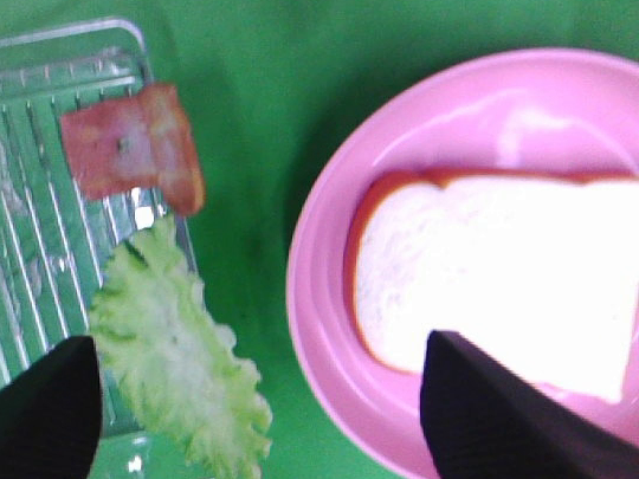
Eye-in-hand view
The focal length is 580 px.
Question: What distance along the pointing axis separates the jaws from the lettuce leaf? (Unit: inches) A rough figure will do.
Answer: Approximately 4 inches.

